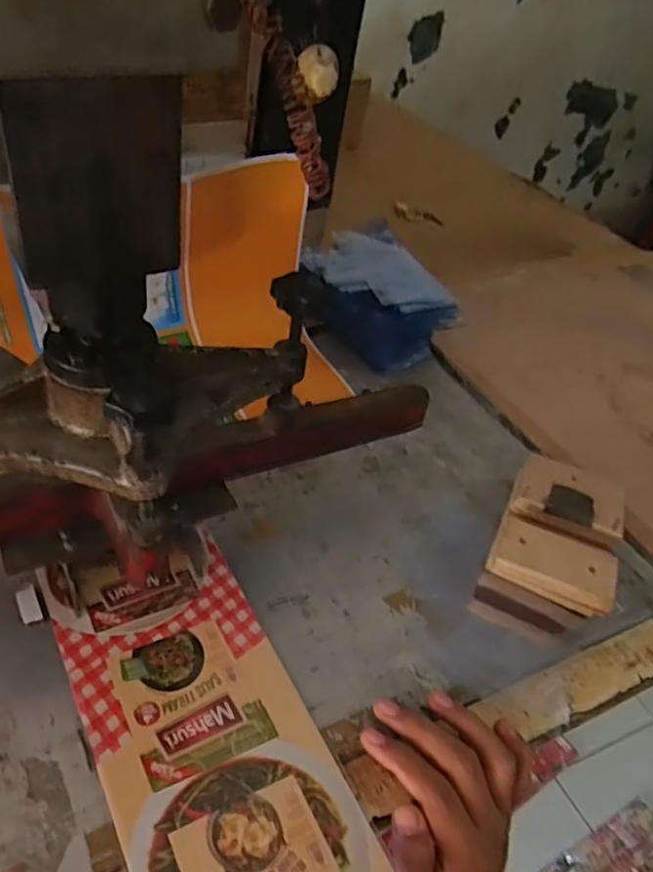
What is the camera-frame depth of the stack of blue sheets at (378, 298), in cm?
68.9
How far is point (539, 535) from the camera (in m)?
0.46
